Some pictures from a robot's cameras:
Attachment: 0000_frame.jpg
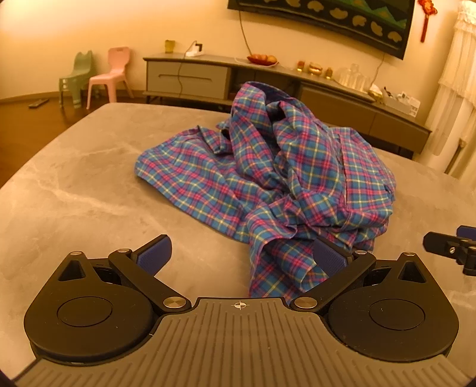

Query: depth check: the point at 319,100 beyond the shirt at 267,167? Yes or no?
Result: yes
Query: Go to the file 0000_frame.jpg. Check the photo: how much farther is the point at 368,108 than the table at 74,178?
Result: 1083 mm
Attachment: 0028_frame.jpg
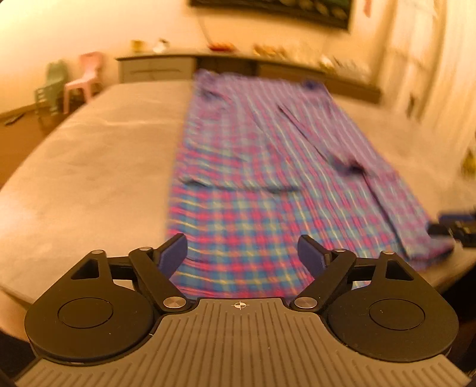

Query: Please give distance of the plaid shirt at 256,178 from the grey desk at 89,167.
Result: 243 mm
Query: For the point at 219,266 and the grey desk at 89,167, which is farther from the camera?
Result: the grey desk at 89,167
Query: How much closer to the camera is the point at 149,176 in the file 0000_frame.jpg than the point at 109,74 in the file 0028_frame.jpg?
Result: 1461 mm
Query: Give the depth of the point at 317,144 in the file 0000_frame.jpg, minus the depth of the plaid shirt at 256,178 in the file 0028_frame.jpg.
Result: -46 mm
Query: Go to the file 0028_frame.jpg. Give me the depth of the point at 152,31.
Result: 1541 mm
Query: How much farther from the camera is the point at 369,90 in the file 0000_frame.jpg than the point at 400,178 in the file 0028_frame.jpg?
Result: 1182 mm
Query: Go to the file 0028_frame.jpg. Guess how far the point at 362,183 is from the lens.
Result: 295 mm
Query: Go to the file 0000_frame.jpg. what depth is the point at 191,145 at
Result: 308 mm
